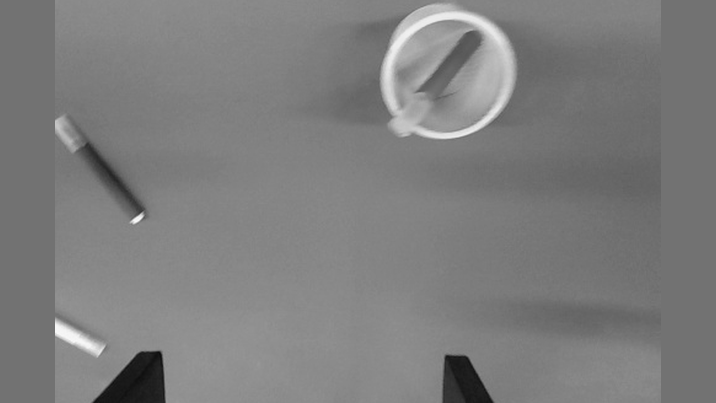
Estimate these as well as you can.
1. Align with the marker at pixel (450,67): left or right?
right
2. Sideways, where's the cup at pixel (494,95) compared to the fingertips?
129 millimeters to the right
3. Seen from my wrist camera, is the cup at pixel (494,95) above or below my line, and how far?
111 millimeters up
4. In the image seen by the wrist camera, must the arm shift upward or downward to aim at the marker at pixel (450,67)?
up
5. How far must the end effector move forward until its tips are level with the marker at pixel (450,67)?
around 228 millimeters
